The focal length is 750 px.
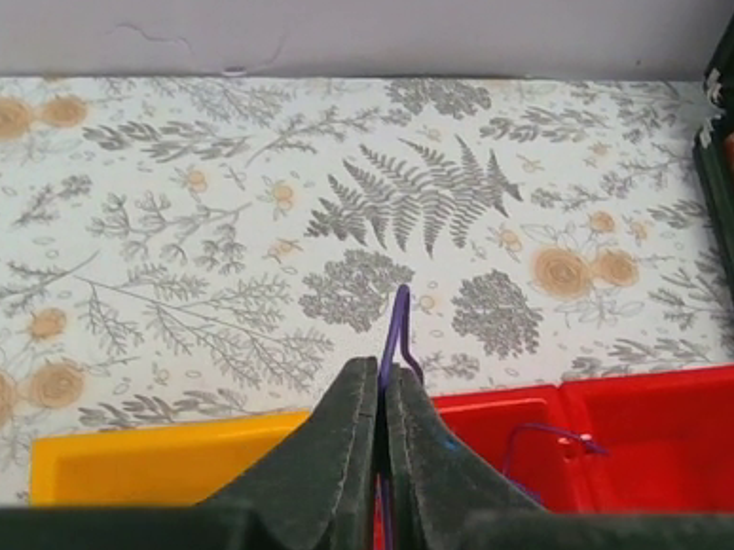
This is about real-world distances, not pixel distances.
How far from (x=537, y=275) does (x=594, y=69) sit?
0.695 feet

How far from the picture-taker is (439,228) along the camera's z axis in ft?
1.64

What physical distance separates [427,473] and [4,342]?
39.1 cm

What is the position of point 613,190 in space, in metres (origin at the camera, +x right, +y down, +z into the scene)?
(0.181, -0.062, 0.540)

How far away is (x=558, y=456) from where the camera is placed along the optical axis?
34.3 cm

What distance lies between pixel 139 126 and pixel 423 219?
0.20m

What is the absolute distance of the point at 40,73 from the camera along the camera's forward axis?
20.67 inches

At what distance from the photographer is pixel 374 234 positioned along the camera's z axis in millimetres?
491

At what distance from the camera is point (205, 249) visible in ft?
1.54

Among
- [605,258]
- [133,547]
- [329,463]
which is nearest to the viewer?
[133,547]

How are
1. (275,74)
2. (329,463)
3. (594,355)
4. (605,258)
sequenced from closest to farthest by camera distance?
(329,463) → (594,355) → (605,258) → (275,74)

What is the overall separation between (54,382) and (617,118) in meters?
0.44

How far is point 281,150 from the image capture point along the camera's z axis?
1.701 ft

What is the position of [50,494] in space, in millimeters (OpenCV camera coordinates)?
(-129, 89, 302)

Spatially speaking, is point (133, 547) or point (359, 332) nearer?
point (133, 547)

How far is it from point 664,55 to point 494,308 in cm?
28.2

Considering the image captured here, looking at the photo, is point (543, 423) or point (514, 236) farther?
point (514, 236)

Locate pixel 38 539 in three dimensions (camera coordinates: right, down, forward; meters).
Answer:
(-0.015, 0.012, 0.033)

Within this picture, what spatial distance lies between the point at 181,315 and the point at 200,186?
0.10 meters

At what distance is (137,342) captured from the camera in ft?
1.41

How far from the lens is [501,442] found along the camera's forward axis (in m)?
0.37

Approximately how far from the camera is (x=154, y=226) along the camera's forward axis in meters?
0.47

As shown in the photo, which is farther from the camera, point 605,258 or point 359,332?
point 605,258
